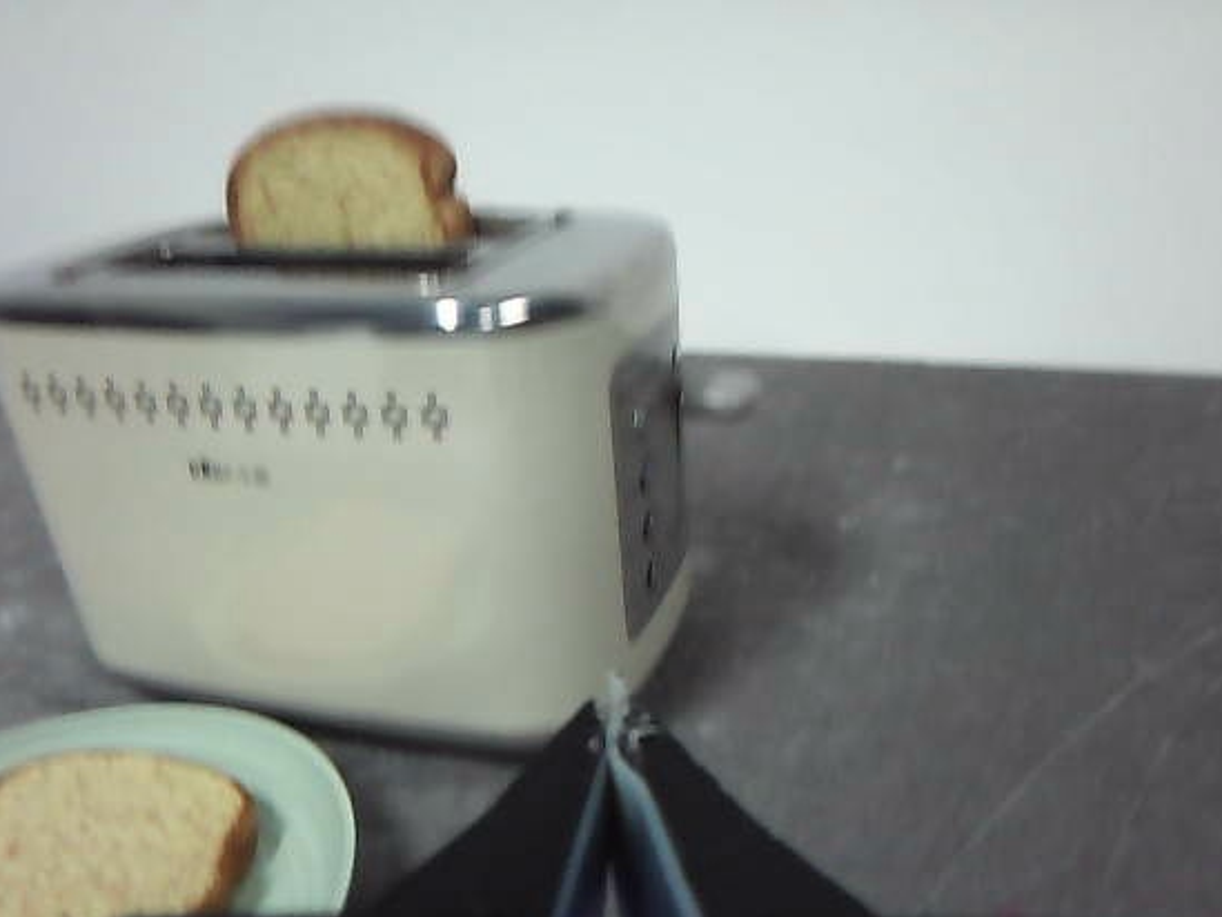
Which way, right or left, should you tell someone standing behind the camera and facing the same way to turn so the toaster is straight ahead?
left
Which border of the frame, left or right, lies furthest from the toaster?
right
